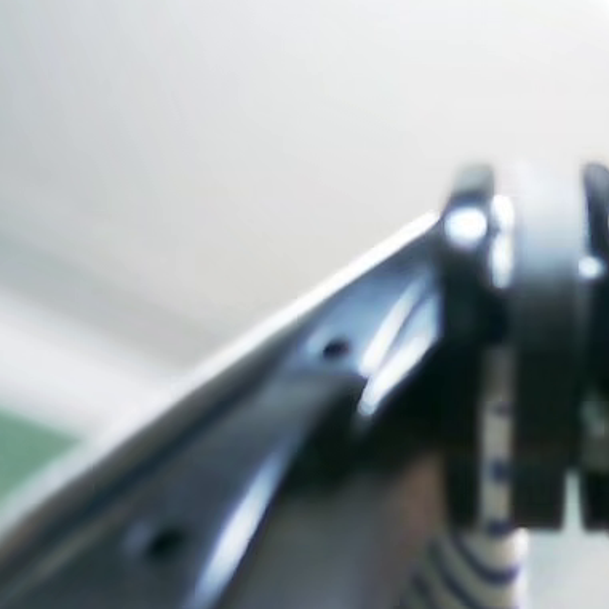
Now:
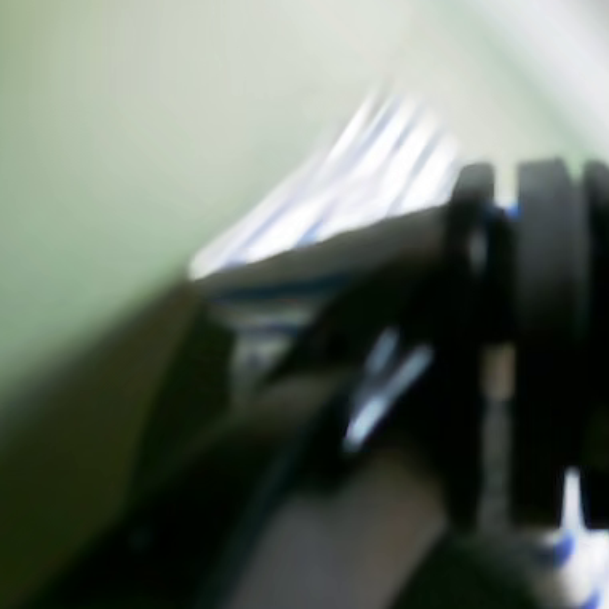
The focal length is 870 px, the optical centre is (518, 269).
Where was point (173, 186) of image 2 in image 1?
out of view
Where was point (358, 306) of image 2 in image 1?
on the gripper
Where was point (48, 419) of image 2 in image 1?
out of view
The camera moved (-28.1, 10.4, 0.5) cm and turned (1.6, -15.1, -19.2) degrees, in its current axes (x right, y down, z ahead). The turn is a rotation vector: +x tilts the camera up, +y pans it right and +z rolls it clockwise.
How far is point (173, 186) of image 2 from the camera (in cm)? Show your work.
In image 1: out of view, so can't triangulate
Estimated depth ≈ 34.9 cm
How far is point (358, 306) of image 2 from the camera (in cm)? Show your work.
In image 1: it moves with the camera, so can't triangulate
Estimated depth ≈ 9.2 cm
